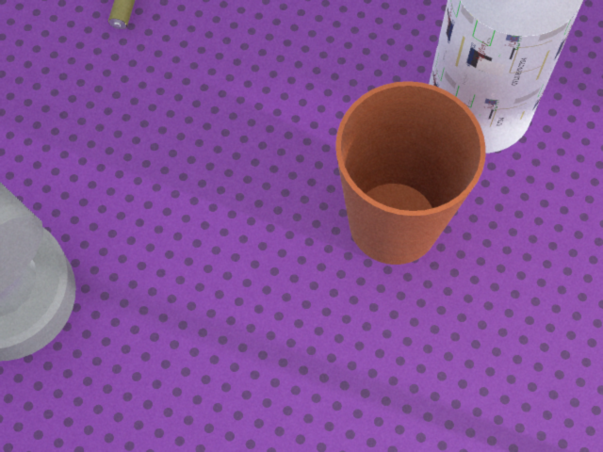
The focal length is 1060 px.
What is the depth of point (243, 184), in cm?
73.3
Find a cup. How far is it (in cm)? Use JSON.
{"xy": [406, 167], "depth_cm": 70.9}
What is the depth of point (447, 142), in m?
0.662
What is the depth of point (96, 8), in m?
0.787
